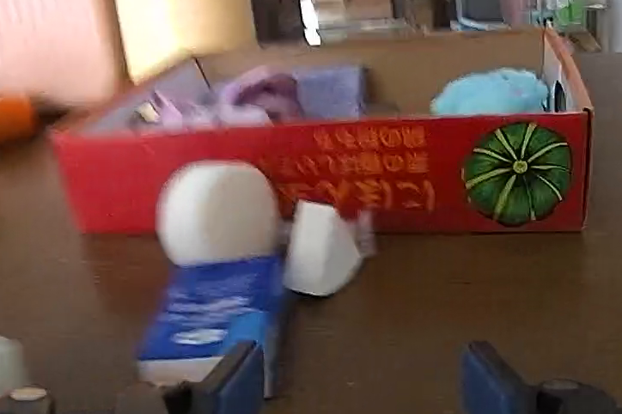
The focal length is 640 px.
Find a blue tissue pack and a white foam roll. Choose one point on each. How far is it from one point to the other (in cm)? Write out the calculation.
Blue tissue pack: pixel (215, 307), depth ≈ 27.2 cm
White foam roll: pixel (215, 214), depth ≈ 31.3 cm
Difference in the image plane ≈ 4.1 cm
Depth difference = 31.3 - 27.2 = 4.1 cm
Total distance = √(difference in the image plane² + depth difference²) = √(4.1² + 4.1²) = 5.8 cm
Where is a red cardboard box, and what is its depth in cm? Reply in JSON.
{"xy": [411, 167], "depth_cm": 34.4}
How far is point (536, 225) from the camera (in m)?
0.35
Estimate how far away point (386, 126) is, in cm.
33.4
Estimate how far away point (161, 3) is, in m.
0.58
